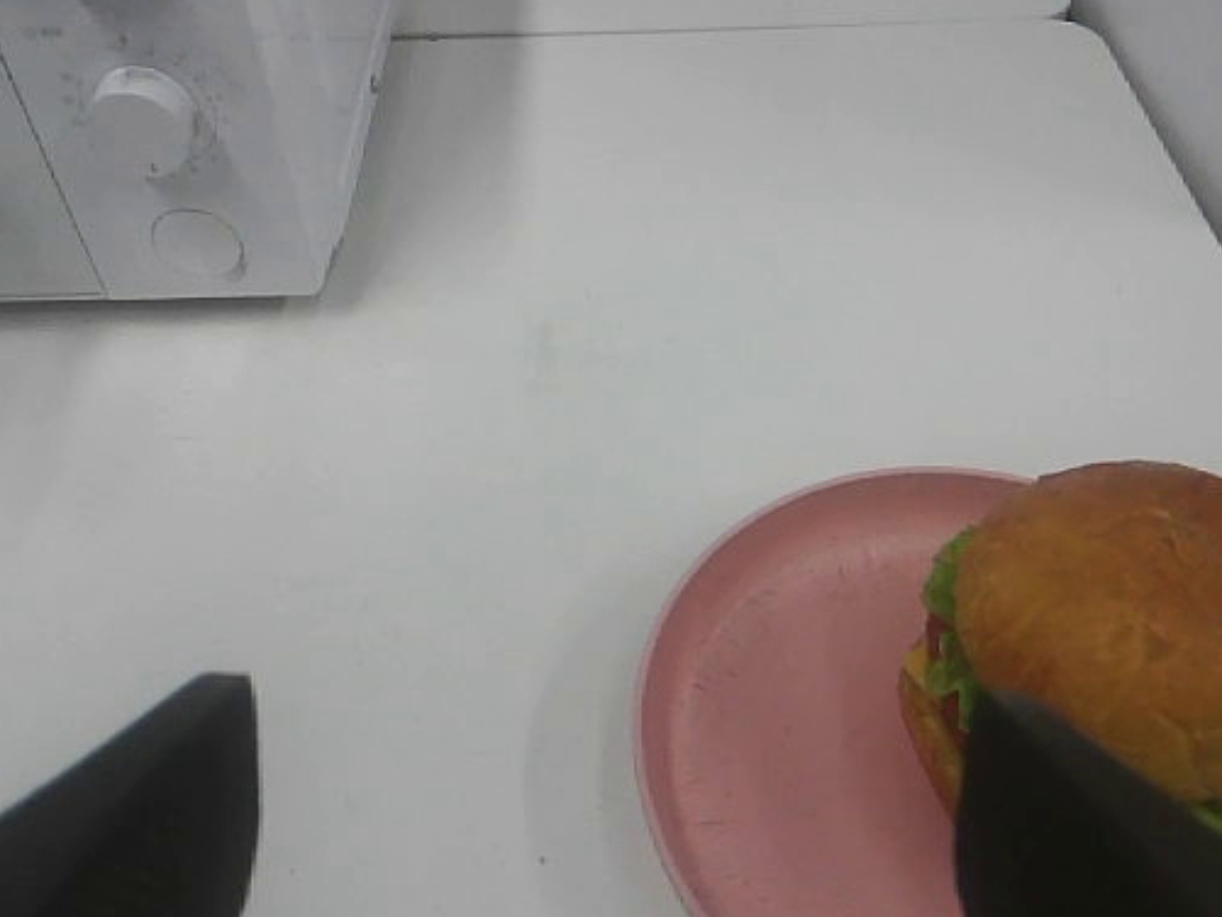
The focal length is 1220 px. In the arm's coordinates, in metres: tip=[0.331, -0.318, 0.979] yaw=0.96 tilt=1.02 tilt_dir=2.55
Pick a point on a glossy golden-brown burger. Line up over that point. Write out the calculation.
Glossy golden-brown burger: at (1147, 645)
Where the gripper would land: below the image
Offset right in the image ~ 0.128 m
Offset up in the image ~ 0.096 m
Image right, in the arm's axes = (cos(yaw), sin(yaw)) = (cos(0.96), sin(0.96)) = (0.574, 0.819)
Image up, in the arm's axes = (-sin(yaw), cos(yaw)) = (-0.819, 0.574)
Move = offset right * image right + offset up * image up = 0.128 * (0.574, 0.819) + 0.096 * (-0.819, 0.574) = (-0.005, 0.160) m
New position = tip + move = (0.331, -0.318) + (-0.005, 0.160) = (0.326, -0.158) m
Length of the move = sqrt((-0.005)**2 + 0.160**2) = 0.160 m
Lined up before the move (within 0.02 m)? 0.160 >= 0.02, so no
